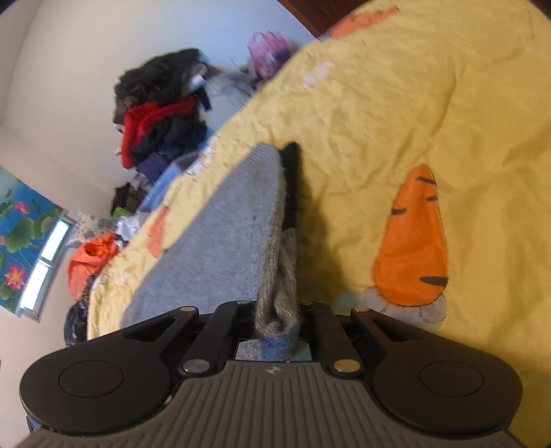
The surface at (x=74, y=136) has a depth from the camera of 191.2 cm.
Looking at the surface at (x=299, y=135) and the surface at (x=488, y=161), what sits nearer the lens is the surface at (x=488, y=161).
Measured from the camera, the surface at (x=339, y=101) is 24.9 cm away.
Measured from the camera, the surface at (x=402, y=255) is 12.8 cm away.
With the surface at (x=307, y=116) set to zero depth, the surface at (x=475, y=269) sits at -19.2 cm.
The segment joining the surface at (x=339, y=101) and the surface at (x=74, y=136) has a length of 280.7 cm.
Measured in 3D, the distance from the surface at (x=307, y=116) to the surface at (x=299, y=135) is 3.2 cm.
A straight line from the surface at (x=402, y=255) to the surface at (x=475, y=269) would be 4.3 cm long.
